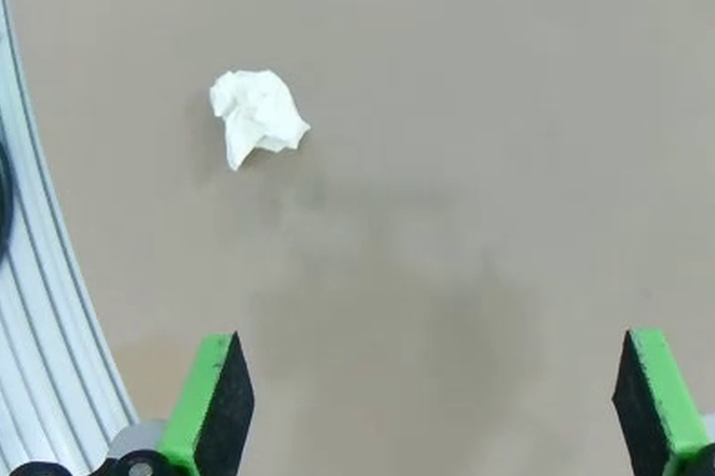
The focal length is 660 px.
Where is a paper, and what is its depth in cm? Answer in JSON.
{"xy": [256, 109], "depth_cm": 35.6}
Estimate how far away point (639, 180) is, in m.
0.404
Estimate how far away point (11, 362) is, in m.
0.478
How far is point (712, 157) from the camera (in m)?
0.411
